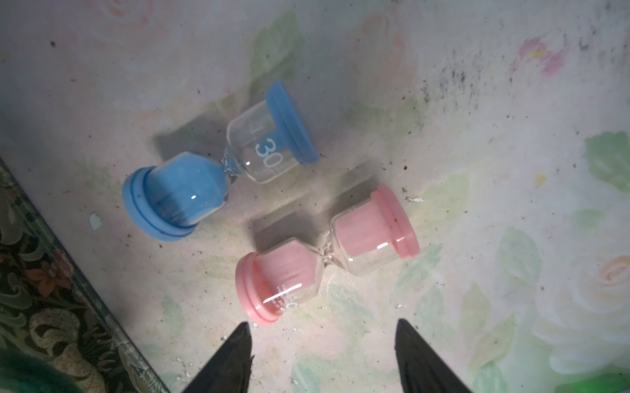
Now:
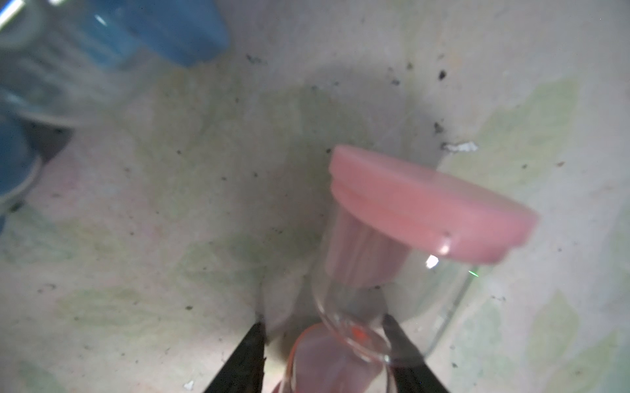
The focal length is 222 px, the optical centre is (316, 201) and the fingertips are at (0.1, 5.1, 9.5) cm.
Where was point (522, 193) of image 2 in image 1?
[447, 224]
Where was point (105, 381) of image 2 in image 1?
[209, 315]
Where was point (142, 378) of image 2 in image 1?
[230, 315]
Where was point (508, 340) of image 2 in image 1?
[448, 313]
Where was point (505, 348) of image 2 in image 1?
[447, 318]
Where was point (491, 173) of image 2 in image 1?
[430, 213]
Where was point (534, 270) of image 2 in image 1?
[459, 268]
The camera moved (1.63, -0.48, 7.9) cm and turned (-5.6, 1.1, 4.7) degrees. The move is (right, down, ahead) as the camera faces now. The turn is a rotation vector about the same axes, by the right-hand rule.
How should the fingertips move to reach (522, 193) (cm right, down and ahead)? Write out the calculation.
In image 1: (447, 224)
Lens distortion: small
Corrected for the turn = (447, 224) rotated by (5.6, -1.1, -4.7) degrees = (441, 192)
Shift in x = 441 - 522 = -81 px
Pixels from centre = 441 - 316 = 125 px
Depth = (focal length * move right - pixels from centre * move ahead) / shift = (222 * 1.63 - 125 * 7.9) / (-81) = (361.86 - 987.5) / (-81) = -625.64 / (-81) = 7.7 cm
Right of the camera = (x - centre x) * depth / focal length = (522 - 316) * 7.7 / 222 = 7.1 cm
Down from the camera = (y - centre y) * depth / focal length = (193 - 201) * 7.7 / 222 = -0.3 cm
Offset = (right, down, depth) - fingertips = (7.1, -0.3, 7.7) - (0.1, 5.1, 9.5) = (7.0, -5.4, -1.8) cm
Is that point where the fingertips would close? no
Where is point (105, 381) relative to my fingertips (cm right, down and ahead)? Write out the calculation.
In image 1: (209, 315)
Lens distortion: small
Corrected for the turn = (209, 315) rotated by (5.6, -1.1, -4.7) degrees = (217, 298)
Shift in x = 217 - 105 = 112 px
Pixels from centre = 217 - 316 = -99 px
Depth = (focal length * move right - pixels from centre * move ahead) / shift = (222 * 1.63 - (-99) * 7.9) / 112 = (361.86 - (-782.1)) / 112 = 1143.96 / 112 = 10.2 cm
Right of the camera ~ -9.8 cm
Down from the camera ~ 7.7 cm
Offset = (right, down, depth) - fingertips = (-9.8, 7.7, 10.2) - (0.1, 5.1, 9.5) = (-9.9, 2.6, 0.7) cm
Is that point where the fingertips would close? no
